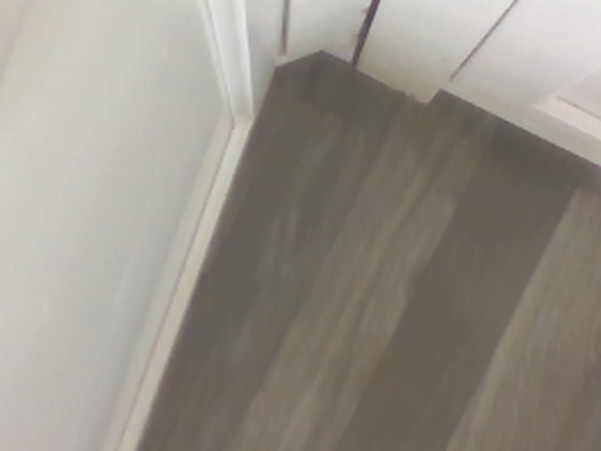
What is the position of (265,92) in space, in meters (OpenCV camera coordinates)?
(-0.022, -0.085, 0.872)

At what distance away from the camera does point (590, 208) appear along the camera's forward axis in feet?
2.939

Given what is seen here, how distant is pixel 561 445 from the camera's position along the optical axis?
2.935 ft

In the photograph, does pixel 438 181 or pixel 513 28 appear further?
pixel 438 181

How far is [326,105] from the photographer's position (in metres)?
0.891

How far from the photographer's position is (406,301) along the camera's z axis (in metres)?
0.892

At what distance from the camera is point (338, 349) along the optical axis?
2.924ft

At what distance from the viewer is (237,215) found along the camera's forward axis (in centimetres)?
88.9

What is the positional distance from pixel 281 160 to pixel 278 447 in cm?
18.5

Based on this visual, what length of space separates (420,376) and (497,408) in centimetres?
5.3

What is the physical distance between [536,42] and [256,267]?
305 mm

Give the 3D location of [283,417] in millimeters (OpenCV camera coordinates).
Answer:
(-11, 124, 890)

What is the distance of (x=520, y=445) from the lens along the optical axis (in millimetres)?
894

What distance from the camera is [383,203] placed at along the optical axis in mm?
892

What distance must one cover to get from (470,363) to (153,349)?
0.704 feet

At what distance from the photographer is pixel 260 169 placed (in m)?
0.890

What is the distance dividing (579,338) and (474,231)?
0.096 meters

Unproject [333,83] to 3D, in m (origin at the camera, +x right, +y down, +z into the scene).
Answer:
(0.021, -0.092, 0.891)

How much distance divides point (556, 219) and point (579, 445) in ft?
0.476
